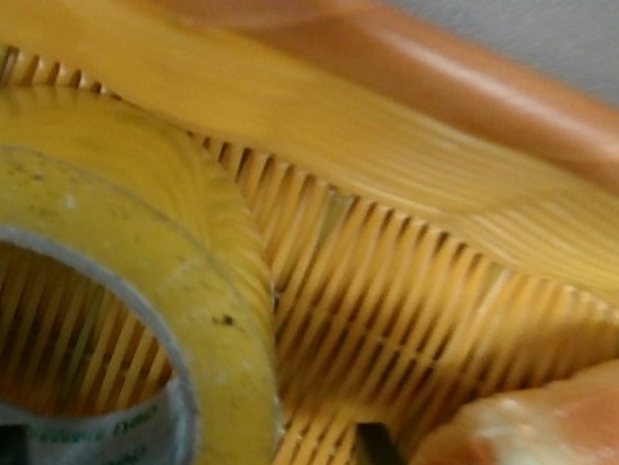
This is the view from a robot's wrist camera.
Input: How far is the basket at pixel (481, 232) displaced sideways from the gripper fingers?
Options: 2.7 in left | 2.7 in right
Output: 2.7 in right
